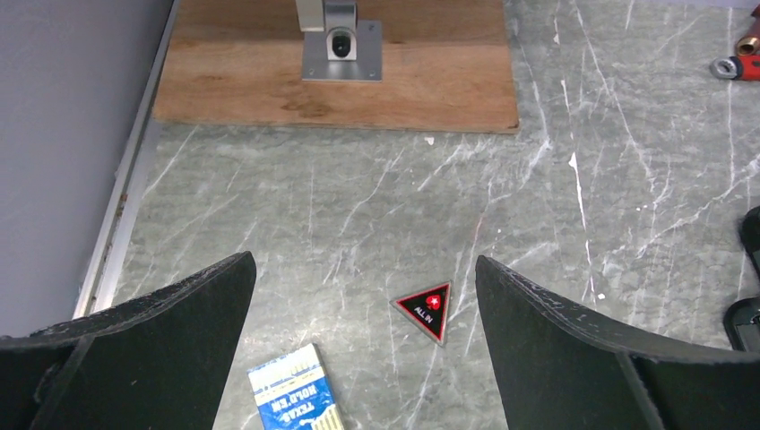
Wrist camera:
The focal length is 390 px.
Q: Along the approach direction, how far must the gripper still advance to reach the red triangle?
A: 9.9 centimeters.
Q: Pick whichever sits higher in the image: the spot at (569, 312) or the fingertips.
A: The fingertips.
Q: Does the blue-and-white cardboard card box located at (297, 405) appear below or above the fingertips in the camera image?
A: Below.
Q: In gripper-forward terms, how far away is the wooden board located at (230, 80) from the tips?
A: 34.8 centimeters.
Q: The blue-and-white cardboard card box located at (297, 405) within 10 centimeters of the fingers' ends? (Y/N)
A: N.
